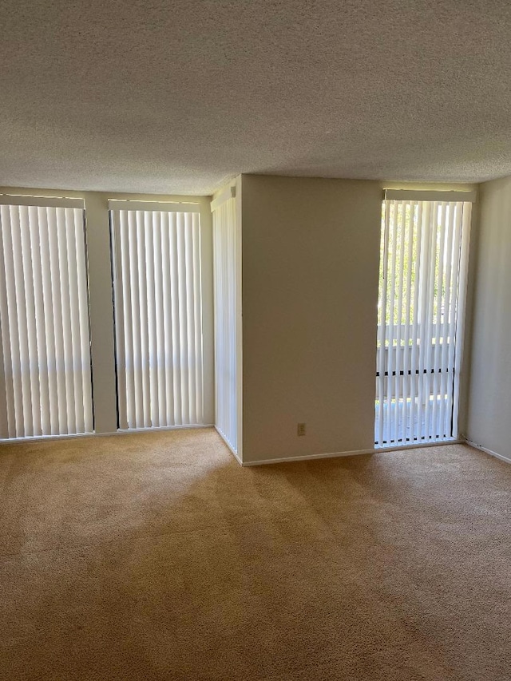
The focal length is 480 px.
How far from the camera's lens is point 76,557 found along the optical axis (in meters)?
2.80

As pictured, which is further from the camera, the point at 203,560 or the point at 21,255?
the point at 21,255

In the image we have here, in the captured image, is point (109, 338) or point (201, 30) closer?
point (201, 30)

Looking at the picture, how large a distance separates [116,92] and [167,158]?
1234 millimetres

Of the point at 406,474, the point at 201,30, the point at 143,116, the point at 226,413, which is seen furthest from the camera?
the point at 226,413

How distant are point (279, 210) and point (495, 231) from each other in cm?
199

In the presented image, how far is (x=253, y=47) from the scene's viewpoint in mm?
1634

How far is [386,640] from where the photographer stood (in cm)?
216

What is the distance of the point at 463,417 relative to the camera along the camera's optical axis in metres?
4.77

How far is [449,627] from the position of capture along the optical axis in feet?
7.36

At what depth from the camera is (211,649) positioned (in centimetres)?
211

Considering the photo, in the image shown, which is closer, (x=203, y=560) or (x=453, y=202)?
(x=203, y=560)

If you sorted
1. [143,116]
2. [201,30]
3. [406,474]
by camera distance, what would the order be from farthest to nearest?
[406,474] > [143,116] > [201,30]

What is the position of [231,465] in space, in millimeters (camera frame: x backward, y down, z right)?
(-4145, 1072, -208)

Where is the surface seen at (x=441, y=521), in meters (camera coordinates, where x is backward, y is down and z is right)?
(-3.21, 1.20, 1.24)

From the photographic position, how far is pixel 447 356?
4641 mm

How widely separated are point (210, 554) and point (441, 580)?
128 centimetres

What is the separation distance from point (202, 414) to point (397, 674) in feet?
11.5

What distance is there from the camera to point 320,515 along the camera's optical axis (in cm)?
330

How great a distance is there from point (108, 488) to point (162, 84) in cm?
291

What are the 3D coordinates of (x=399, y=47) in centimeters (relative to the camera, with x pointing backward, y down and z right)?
(-164, -99, 49)

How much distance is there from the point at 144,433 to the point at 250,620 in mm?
2974

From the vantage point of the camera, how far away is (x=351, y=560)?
2.77 metres
